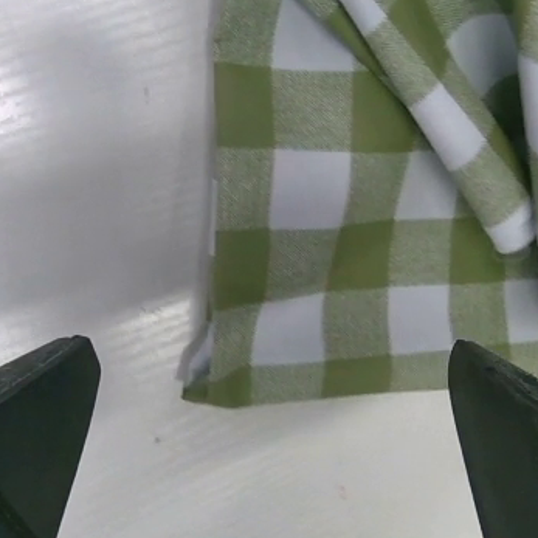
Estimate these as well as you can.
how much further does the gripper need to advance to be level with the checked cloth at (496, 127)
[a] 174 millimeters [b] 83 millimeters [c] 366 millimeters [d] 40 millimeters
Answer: [b] 83 millimeters
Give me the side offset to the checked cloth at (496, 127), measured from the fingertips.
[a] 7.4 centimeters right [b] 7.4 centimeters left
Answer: [a] 7.4 centimeters right
